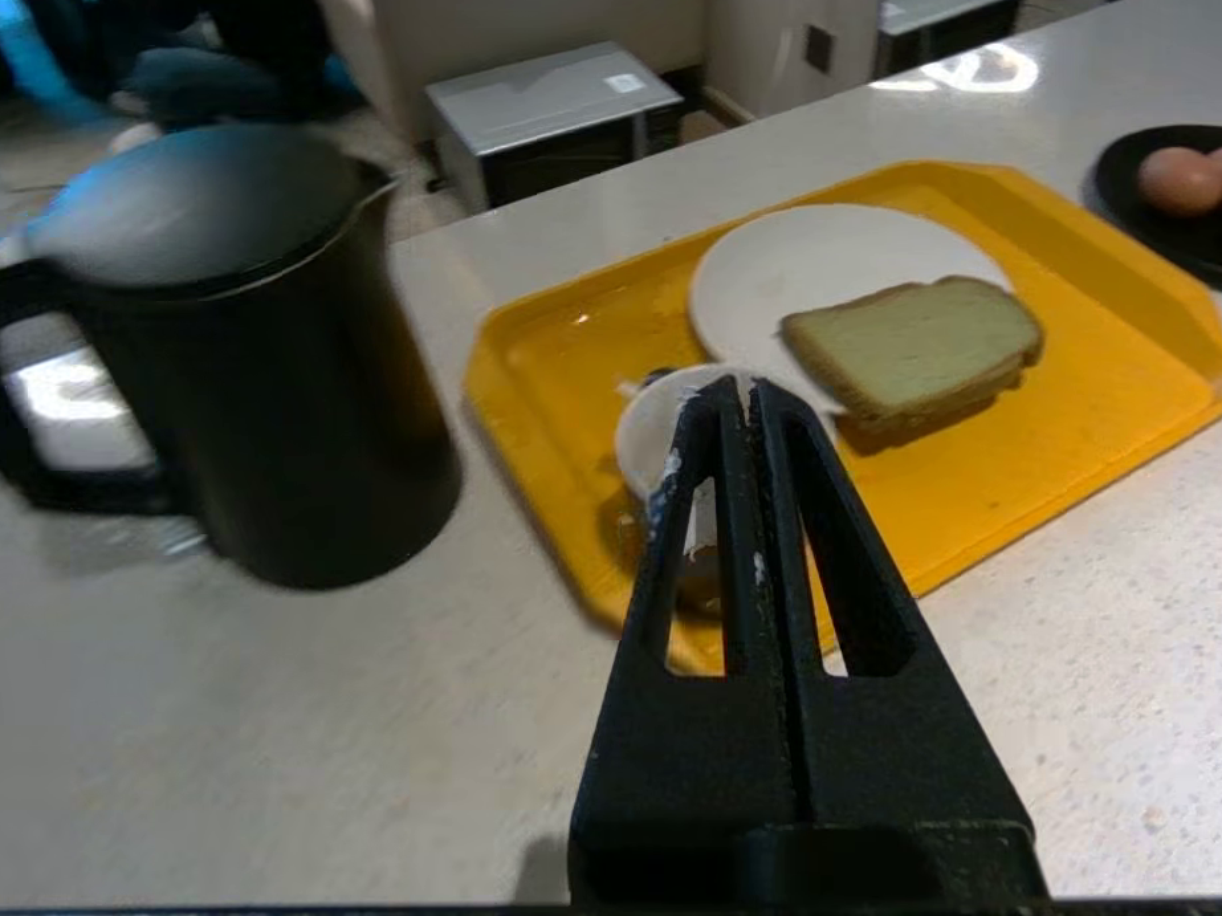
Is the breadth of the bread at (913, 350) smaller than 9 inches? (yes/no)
yes
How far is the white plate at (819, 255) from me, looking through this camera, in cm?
Maybe 55.8 centimeters.
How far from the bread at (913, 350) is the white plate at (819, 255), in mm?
Somewhere around 116 millimeters.
